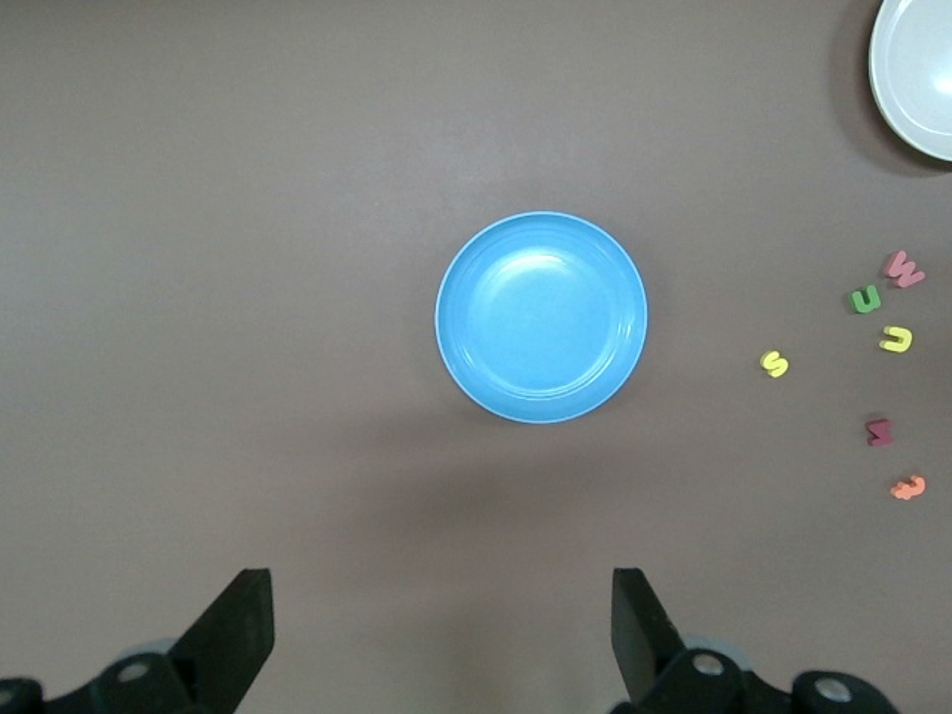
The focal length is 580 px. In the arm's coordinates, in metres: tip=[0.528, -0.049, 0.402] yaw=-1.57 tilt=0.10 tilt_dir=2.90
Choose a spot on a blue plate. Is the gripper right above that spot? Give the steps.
Blue plate: pixel (543, 316)
Spot straight below the gripper: (479, 352)
Gap right in the image ≈ 0.061 m
Gap up in the image ≈ 0.034 m
Image right, in the arm's axes = (cos(yaw), sin(yaw)) = (cos(-1.57), sin(-1.57)) = (0.001, -1.000)
Image up, in the arm's axes = (-sin(yaw), cos(yaw)) = (1.000, 0.001)
Move = gap right × image right + gap up × image up = 0.061 × (0.001, -1.000) + 0.034 × (1.000, 0.001) = (0.034, -0.061) m
Goal = tip + move = (0.528, -0.049) + (0.034, -0.061) = (0.562, -0.110) m
Length of the move = √(0.034² + (-0.061)²) = 0.070 m
Lined up (within 0.02 m)? 0.070 ≥ 0.02, so no
